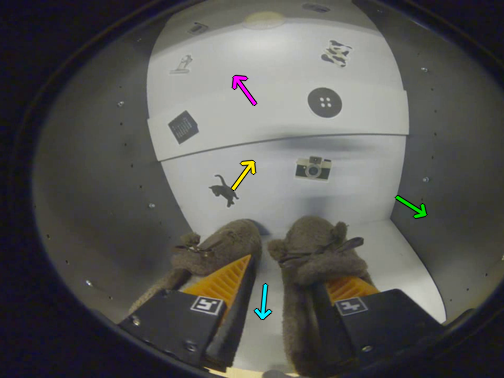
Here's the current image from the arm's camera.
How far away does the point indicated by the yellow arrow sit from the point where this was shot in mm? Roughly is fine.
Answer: 200 millimetres
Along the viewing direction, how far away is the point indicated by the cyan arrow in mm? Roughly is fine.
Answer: 129 millimetres
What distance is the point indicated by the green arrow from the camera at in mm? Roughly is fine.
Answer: 127 millimetres
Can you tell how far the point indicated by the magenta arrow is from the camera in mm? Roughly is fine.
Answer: 155 millimetres
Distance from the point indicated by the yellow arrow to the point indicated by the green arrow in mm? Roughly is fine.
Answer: 230 millimetres
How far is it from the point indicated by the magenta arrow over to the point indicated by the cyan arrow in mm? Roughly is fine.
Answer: 298 millimetres
